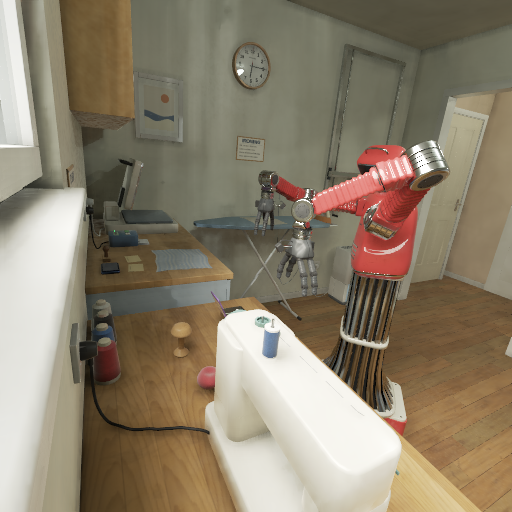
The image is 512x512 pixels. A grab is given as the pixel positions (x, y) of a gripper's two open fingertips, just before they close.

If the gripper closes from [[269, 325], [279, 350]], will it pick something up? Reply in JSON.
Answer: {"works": true}

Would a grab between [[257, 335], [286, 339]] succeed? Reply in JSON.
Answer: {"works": true}

